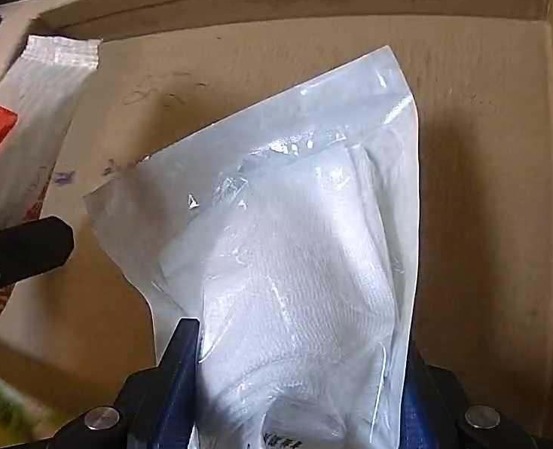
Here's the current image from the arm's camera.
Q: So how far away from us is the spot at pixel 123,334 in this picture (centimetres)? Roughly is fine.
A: It's 19 centimeters away.
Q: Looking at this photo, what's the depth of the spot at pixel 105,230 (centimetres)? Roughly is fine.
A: 15 centimeters, roughly.
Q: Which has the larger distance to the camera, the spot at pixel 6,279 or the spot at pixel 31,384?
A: The spot at pixel 31,384 is further away.
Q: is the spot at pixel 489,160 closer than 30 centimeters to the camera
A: Yes.
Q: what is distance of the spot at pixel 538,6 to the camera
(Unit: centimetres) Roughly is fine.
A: It's roughly 16 centimeters from the lens.
